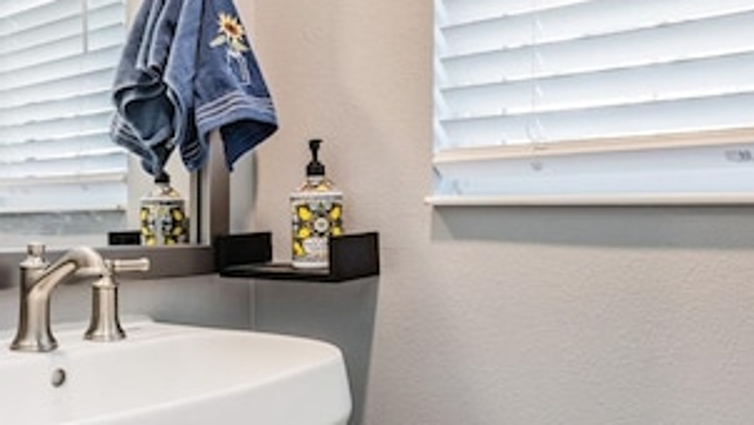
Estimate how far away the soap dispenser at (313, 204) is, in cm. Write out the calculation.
Endpoints: (318, 138), (318, 269)
Real size ~ 19.9 cm
Size in the image = 269 - 138 = 131 px
Focal length ~ 750 px
Distance = focal length * real size / size in the image = 750 * 19.9 / 131 = 113.9 cm
